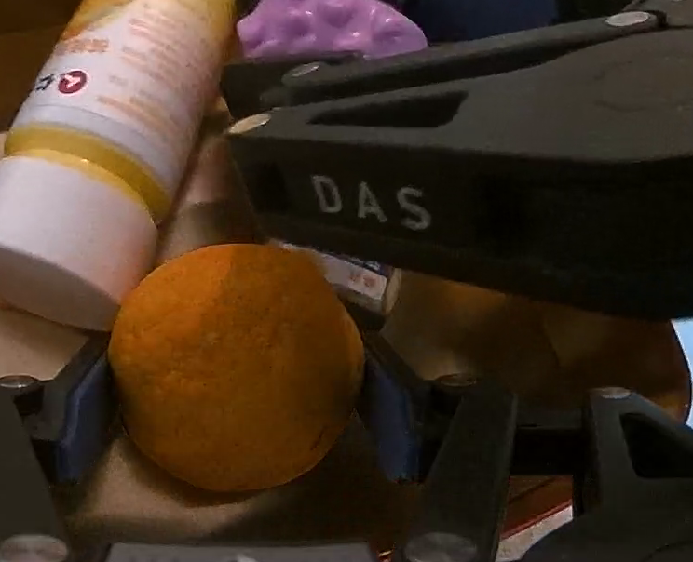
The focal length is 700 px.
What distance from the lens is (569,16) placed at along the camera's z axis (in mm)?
158

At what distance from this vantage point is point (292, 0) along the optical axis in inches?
6.49

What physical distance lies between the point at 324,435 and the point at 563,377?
97 mm

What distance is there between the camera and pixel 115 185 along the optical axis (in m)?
0.146

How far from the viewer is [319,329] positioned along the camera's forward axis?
12.8cm

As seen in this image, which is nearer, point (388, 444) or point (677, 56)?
point (677, 56)

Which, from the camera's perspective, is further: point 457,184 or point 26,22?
point 26,22

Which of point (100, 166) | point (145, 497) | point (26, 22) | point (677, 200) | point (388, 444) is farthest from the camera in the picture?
point (26, 22)

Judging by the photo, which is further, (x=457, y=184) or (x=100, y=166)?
(x=100, y=166)

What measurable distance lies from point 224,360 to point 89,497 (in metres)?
0.071

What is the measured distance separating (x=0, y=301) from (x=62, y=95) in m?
0.065

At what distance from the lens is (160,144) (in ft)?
0.507

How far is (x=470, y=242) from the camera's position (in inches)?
3.20

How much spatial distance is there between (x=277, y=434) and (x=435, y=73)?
70 mm

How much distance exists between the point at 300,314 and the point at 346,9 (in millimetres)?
80

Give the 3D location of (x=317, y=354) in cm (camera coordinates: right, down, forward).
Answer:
(-0.5, 1.3, 12.8)

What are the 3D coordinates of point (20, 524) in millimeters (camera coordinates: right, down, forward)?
(-33, 27, 64)

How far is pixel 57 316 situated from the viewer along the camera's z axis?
0.519ft

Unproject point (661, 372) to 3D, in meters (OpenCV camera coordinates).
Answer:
(0.080, 0.025, 0.164)

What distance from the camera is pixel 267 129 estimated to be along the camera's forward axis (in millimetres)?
104

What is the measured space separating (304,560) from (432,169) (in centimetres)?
4.5

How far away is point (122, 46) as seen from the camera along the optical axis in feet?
0.512

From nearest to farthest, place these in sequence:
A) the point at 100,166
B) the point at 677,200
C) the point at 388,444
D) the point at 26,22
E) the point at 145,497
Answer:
1. the point at 677,200
2. the point at 388,444
3. the point at 100,166
4. the point at 145,497
5. the point at 26,22
